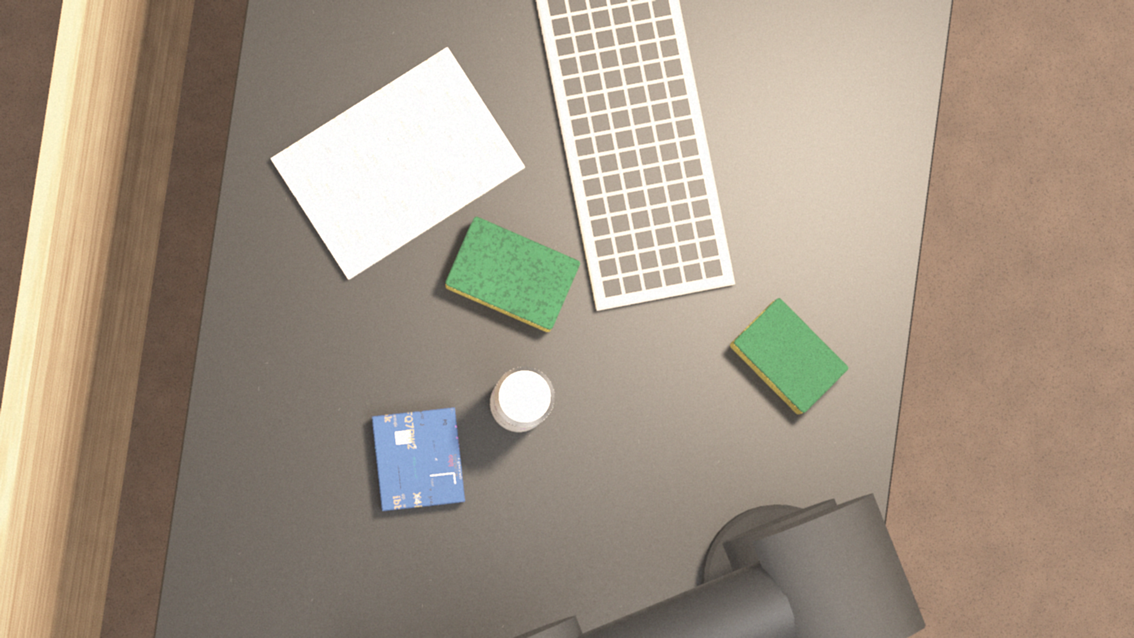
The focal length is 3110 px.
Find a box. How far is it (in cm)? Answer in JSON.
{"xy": [418, 459], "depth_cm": 282.9}
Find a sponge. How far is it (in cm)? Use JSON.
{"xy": [512, 274], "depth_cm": 283.3}
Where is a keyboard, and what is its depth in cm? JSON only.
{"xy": [635, 149], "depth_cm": 286.9}
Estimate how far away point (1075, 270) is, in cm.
373.4
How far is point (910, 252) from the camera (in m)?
2.893
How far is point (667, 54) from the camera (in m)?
2.877
